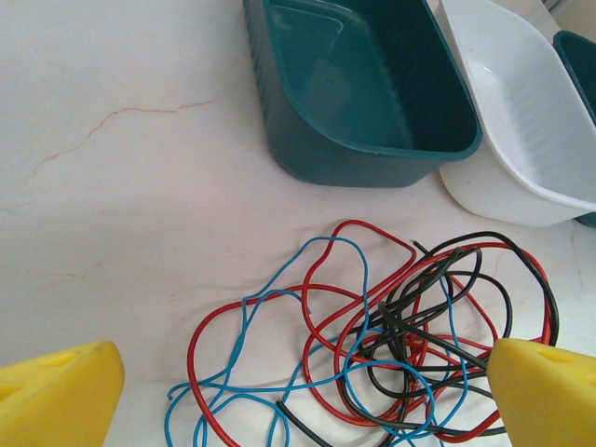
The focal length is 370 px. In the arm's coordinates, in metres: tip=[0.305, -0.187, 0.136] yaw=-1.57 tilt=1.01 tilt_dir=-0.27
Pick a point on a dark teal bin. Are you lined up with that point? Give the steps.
Dark teal bin: at (367, 104)
Going straight down, the gripper lands at: (216, 394)
Offset right in the picture ~ 0.110 m
Offset up in the picture ~ 0.241 m
Picture right, in the arm's axes = (cos(yaw), sin(yaw)) = (cos(-1.57), sin(-1.57)) = (0.001, -1.000)
Picture up, in the arm's axes = (-sin(yaw), cos(yaw)) = (1.000, 0.001)
Move = offset right * picture right + offset up * picture up = 0.110 * (0.001, -1.000) + 0.241 * (1.000, 0.001) = (0.241, -0.110) m
Target = tip + move = (0.305, -0.187) + (0.241, -0.110) = (0.546, -0.297) m
Distance to move = sqrt(0.241**2 + (-0.110)**2) = 0.265 m
Lined up (within 0.02 m)? 0.265 >= 0.02, so no
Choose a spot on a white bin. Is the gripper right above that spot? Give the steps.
White bin: at (553, 151)
Going straight down, the gripper lands at: (216, 394)
Offset right in the picture ~ 0.321 m
Offset up in the picture ~ 0.234 m
Picture right, in the arm's axes = (cos(yaw), sin(yaw)) = (cos(-1.57), sin(-1.57)) = (0.001, -1.000)
Picture up, in the arm's axes = (-sin(yaw), cos(yaw)) = (1.000, 0.001)
Move = offset right * picture right + offset up * picture up = 0.321 * (0.001, -1.000) + 0.234 * (1.000, 0.001) = (0.234, -0.321) m
Target = tip + move = (0.305, -0.187) + (0.234, -0.321) = (0.539, -0.508) m
Distance to move = sqrt(0.234**2 + (-0.321)**2) = 0.397 m
Lined up (within 0.02 m)? 0.397 >= 0.02, so no
